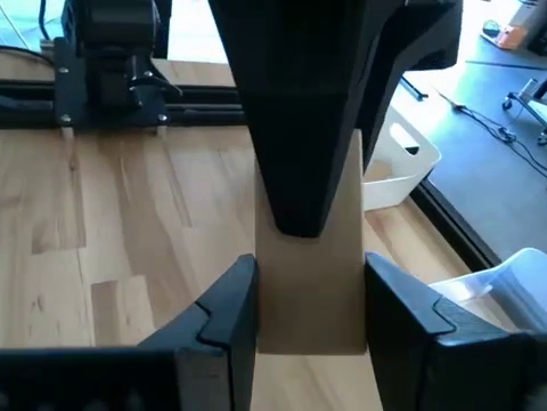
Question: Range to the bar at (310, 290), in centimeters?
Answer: 10.7 cm

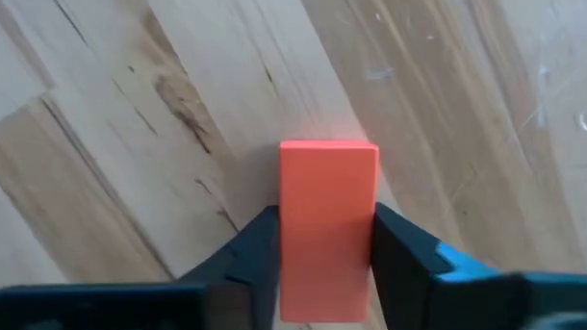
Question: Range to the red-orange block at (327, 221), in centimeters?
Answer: 9.2 cm

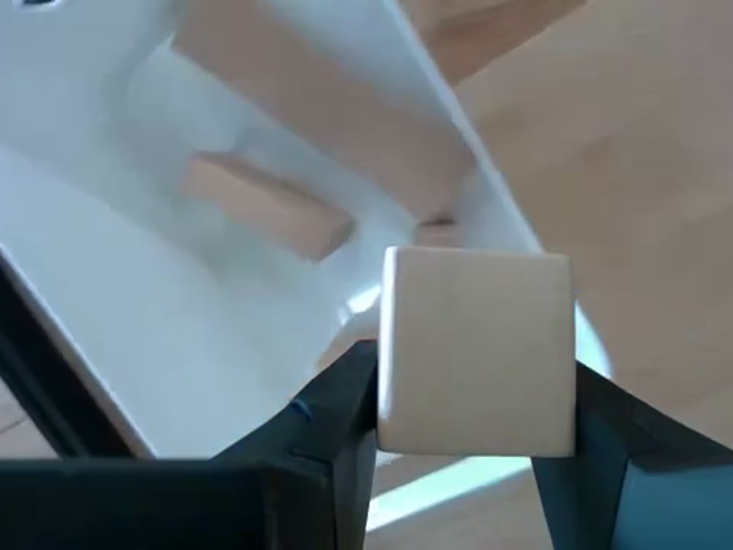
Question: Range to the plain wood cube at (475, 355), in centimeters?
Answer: 7.7 cm

